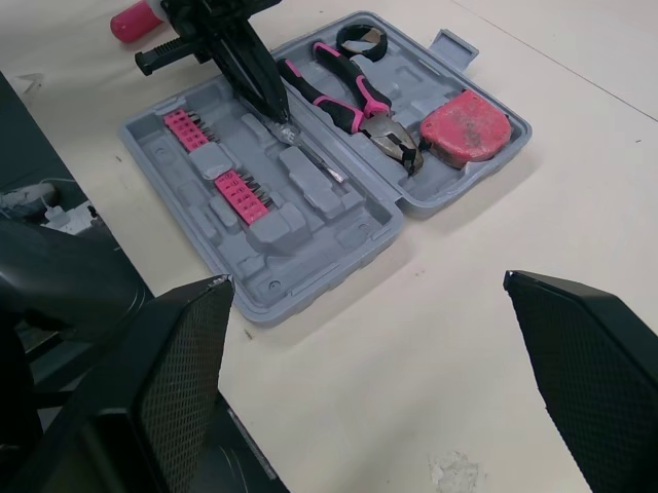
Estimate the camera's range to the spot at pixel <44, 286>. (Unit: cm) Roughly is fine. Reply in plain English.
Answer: About 34 centimeters.
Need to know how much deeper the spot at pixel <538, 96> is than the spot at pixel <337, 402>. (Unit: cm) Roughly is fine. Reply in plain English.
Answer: 13 centimeters behind.
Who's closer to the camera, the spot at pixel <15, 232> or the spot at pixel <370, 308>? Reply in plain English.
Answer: The closer one is the spot at pixel <370, 308>.
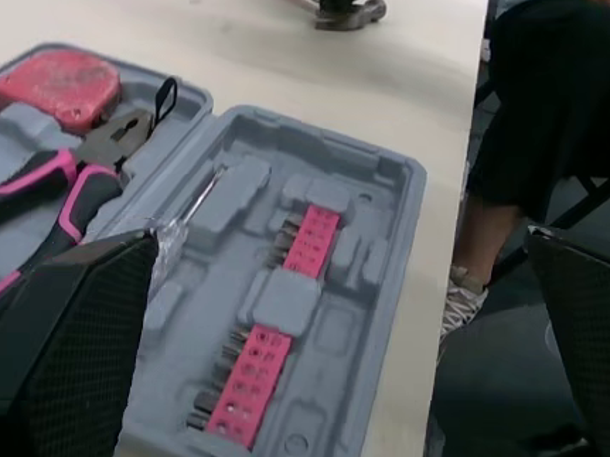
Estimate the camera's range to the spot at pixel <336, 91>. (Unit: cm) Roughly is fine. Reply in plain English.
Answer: About 39 centimeters.
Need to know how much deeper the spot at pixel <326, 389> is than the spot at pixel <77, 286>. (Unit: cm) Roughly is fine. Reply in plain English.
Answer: 14 centimeters behind.
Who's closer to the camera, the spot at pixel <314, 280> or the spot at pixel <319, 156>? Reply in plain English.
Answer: The closer one is the spot at pixel <314, 280>.
